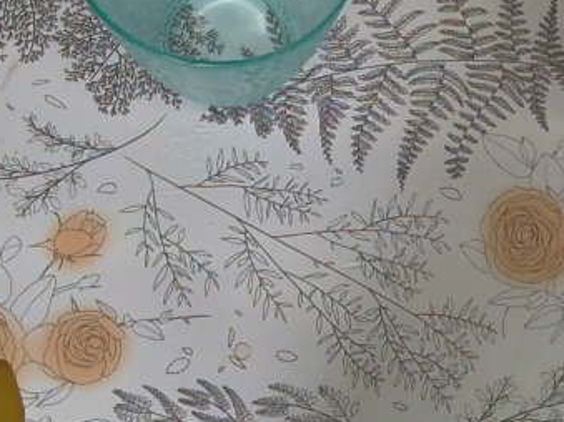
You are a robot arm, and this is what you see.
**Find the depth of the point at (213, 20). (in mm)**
about 256mm

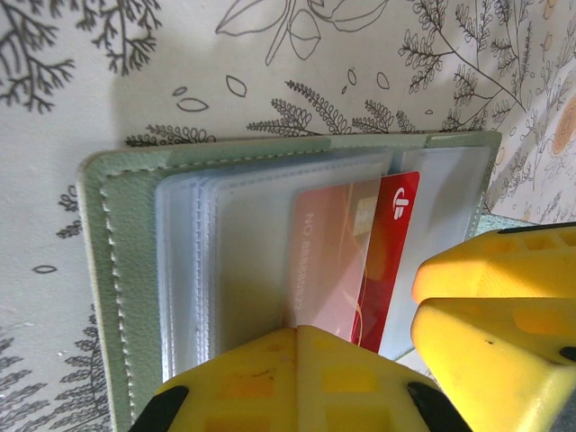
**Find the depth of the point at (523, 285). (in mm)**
about 109mm

